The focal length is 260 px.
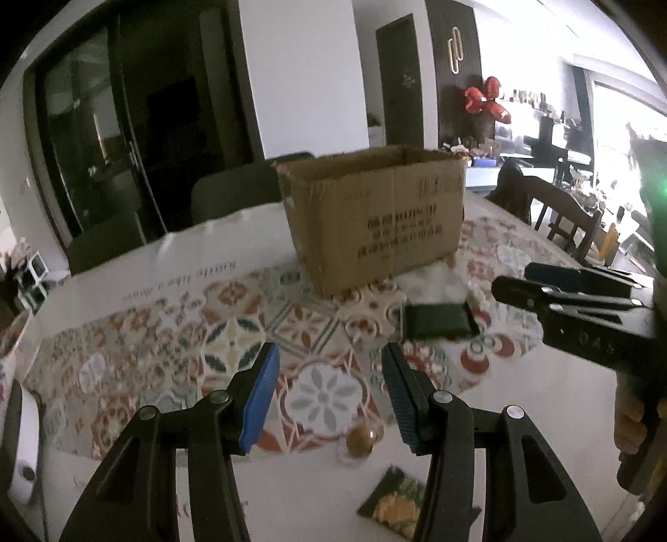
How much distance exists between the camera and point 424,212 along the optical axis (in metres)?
0.303

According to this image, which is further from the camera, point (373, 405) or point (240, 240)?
point (240, 240)

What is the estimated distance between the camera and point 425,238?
1.083ft

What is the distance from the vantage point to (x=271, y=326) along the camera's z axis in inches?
12.16

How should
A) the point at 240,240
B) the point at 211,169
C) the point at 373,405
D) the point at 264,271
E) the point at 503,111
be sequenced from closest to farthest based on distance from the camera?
the point at 373,405 → the point at 264,271 → the point at 240,240 → the point at 211,169 → the point at 503,111

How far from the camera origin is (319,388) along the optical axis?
23.7cm

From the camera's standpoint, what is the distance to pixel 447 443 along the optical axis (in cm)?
5.5

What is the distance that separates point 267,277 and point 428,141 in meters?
2.693

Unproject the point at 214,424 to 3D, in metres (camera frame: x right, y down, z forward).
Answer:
(-0.035, 0.042, 0.063)

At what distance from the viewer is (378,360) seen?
0.835 ft

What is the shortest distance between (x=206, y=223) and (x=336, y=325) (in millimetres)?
502

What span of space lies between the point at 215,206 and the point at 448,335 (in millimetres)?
625

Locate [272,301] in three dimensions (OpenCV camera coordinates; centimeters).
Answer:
(-7.9, 2.4, 34.5)

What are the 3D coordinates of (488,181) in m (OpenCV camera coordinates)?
(1.591, -1.031, 2.080)

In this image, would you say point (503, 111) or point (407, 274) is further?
point (503, 111)

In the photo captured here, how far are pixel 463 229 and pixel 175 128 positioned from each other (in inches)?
61.54

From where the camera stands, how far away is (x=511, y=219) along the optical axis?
0.449m

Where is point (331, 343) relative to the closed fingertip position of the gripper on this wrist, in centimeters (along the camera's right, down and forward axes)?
(0.1, 3.2, 14.9)

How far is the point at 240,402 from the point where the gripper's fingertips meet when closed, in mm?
62

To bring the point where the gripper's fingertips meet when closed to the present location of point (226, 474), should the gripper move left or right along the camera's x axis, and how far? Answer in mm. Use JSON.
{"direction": "left", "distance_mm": 26}

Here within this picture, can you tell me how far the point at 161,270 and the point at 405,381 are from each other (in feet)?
1.774

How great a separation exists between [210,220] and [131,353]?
42.8 cm

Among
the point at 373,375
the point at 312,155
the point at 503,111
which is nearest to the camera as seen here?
the point at 373,375

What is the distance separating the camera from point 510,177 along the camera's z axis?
0.579m

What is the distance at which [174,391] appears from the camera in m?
0.241

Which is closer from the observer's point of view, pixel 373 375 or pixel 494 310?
pixel 373 375

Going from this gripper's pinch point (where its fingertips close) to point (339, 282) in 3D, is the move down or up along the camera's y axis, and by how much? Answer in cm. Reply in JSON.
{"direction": "up", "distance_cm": 3.6}
